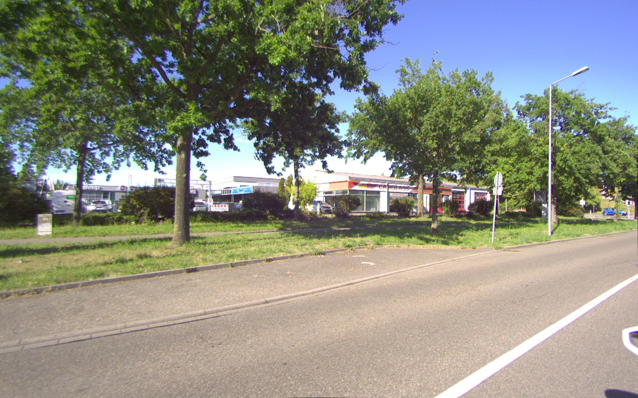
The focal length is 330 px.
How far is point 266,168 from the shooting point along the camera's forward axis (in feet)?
39.3

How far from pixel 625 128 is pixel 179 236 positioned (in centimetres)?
3911

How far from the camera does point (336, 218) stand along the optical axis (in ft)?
77.2

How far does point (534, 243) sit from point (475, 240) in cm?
298

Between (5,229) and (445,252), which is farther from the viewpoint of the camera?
(5,229)

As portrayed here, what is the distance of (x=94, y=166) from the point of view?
17.5 m

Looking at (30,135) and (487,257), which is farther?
(30,135)

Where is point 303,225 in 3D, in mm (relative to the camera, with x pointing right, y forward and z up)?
(-1060, 18934, -1342)

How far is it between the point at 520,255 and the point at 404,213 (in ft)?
60.7

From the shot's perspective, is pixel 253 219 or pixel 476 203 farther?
pixel 476 203

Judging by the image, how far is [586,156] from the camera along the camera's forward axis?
2091 cm

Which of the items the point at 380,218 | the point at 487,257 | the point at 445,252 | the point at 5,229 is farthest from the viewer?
the point at 380,218

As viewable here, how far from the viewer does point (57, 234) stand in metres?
13.2

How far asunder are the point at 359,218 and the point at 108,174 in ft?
52.8

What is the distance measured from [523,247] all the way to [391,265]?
25.3ft

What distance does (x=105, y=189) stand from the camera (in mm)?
66218

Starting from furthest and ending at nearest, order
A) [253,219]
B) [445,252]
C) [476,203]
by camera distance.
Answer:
[476,203] > [253,219] > [445,252]

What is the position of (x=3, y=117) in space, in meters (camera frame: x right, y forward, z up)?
(-12.90, 13.28, 3.28)

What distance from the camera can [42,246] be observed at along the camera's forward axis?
978cm

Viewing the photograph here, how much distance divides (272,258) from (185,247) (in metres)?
2.67

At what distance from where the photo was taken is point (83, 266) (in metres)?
7.12

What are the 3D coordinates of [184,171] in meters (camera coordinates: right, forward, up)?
(-4.23, 10.07, 0.89)

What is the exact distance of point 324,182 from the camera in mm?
41340
